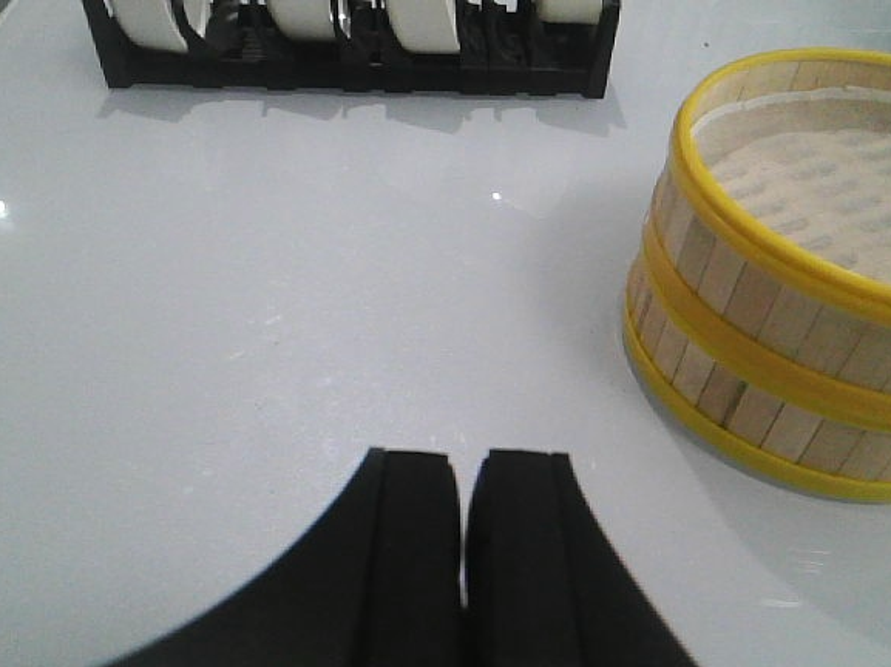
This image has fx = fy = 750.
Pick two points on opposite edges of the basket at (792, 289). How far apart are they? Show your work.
Physical size ~ 24.1 cm
Opposite edges: (792, 51), (792, 484)
Size in the image = 484 - 51 = 433 px
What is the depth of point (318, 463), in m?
0.373
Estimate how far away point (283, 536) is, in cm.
34.6
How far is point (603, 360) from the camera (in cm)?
43.2
